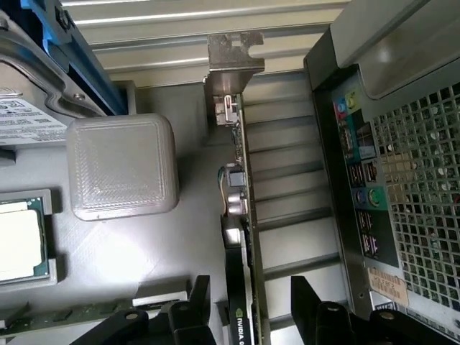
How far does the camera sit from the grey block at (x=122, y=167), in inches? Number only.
3
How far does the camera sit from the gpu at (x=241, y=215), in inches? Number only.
6
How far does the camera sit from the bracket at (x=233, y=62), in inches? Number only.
4
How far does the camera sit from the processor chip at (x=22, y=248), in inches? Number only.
7
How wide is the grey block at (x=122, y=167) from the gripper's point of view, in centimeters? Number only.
3
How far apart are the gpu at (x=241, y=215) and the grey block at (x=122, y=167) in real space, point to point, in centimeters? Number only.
8
